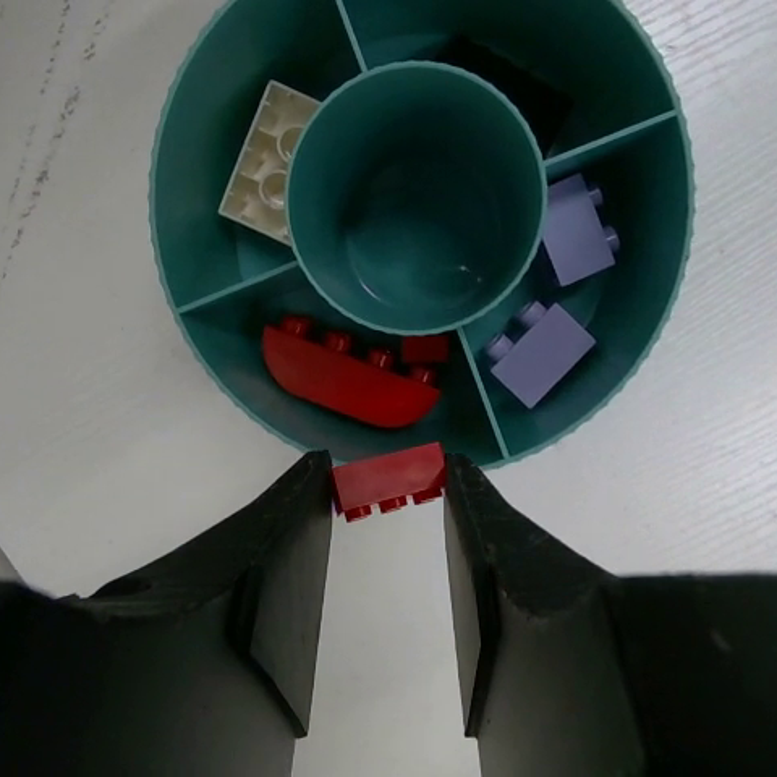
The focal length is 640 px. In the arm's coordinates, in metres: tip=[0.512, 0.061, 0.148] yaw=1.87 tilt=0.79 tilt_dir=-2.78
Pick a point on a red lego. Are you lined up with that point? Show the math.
Red lego: pixel (382, 481)
Where the gripper would land if lowered straight down: (386, 466)
Error right in the image: about 0.001 m
Error up in the image: about 0.001 m
Image right, in the arm's axes = (cos(yaw), sin(yaw)) = (cos(1.87), sin(1.87)) = (-0.295, 0.956)
Image up, in the arm's axes = (-sin(yaw), cos(yaw)) = (-0.956, -0.295)
Move = error right * image right + error up * image up = 0.001 * (-0.295, 0.956) + 0.001 * (-0.956, -0.295) = (-0.001, 0.001) m
New position = tip + move = (0.512, 0.061) + (-0.001, 0.001) = (0.511, 0.062) m
Distance to move = sqrt((-0.001)^2 + 0.001^2) = 0.001 m
Lined up (within 0.02 m)? 0.001 < 0.02, so yes
